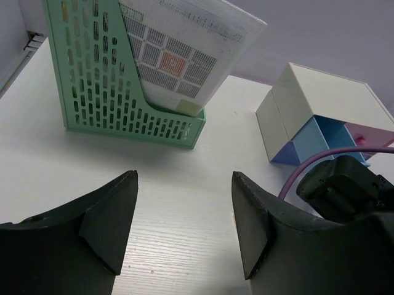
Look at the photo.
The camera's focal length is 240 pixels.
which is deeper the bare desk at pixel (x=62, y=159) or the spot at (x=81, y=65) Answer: The bare desk at pixel (x=62, y=159)
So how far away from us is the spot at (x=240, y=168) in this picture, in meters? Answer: 0.526 meters
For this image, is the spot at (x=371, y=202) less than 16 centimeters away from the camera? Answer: No
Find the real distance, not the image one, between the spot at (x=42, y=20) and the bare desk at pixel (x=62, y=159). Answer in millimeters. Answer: 427 millimeters
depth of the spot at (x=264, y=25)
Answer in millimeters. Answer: 276 millimeters
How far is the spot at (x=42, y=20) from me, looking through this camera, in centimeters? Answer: 61.1 centimeters
